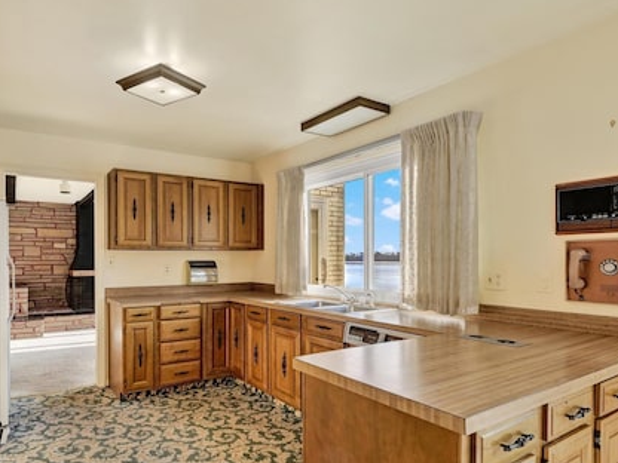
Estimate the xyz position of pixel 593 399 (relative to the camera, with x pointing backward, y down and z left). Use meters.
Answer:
(-1.65, 0.64, -1.04)

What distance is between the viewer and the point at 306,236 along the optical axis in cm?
427

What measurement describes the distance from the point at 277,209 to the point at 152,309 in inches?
69.0

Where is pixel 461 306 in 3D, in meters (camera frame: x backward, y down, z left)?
(-2.79, 0.50, -0.97)

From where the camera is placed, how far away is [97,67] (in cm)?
249

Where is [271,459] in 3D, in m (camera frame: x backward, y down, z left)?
(-2.55, 1.51, 0.26)

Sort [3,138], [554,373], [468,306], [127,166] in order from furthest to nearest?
1. [127,166]
2. [3,138]
3. [468,306]
4. [554,373]

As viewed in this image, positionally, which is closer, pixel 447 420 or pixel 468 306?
pixel 447 420

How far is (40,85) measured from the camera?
106 inches

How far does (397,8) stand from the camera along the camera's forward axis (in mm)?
2200

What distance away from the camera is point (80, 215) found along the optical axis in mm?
7766

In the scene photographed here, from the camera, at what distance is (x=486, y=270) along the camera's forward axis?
111 inches

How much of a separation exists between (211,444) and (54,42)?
2.76 metres

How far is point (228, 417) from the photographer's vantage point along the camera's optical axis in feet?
10.4

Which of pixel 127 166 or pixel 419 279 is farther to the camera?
pixel 127 166

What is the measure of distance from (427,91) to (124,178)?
2800 millimetres

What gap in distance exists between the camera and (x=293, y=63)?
8.81ft

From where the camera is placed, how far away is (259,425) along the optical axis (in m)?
3.08

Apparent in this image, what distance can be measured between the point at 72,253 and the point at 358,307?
22.1 feet

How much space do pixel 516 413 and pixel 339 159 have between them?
2.99m

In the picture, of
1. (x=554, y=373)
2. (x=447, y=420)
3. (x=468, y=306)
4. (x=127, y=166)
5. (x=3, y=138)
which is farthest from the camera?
(x=127, y=166)

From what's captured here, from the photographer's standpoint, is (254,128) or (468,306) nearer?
(468,306)

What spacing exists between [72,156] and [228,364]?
8.79ft
